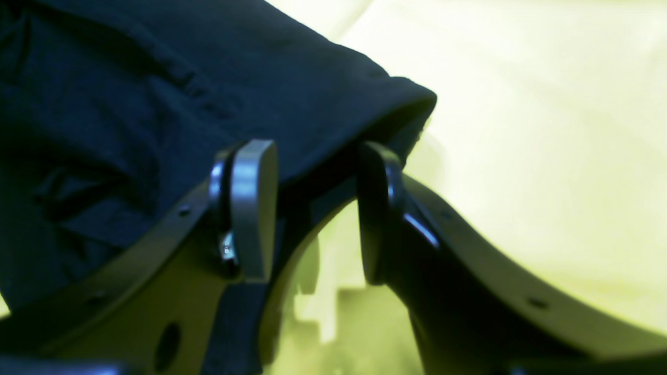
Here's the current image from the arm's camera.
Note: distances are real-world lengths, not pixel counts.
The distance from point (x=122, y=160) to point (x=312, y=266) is 12.4cm.
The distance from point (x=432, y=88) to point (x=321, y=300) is 14.6cm.
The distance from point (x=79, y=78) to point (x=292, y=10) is 14.0cm.
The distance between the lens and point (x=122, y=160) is 18.1cm.
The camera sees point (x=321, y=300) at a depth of 19.3cm.
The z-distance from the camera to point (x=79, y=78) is 18.9cm.
